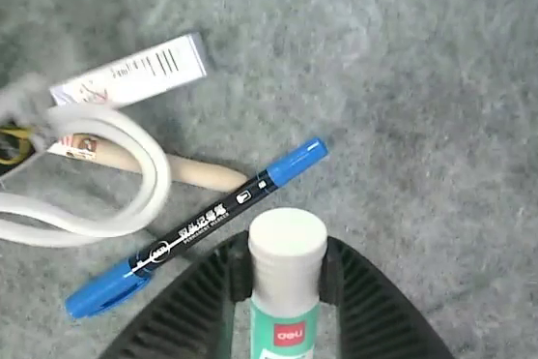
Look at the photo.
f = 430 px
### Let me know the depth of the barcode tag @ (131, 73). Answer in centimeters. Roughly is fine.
17 cm

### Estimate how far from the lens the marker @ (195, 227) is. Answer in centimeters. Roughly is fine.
20 cm

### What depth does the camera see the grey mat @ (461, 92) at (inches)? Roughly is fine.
7 in

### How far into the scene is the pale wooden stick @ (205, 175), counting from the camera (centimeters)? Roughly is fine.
19 cm

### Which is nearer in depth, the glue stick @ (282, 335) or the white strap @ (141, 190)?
the glue stick

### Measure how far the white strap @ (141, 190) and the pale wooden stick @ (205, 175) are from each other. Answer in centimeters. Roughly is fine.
3 cm

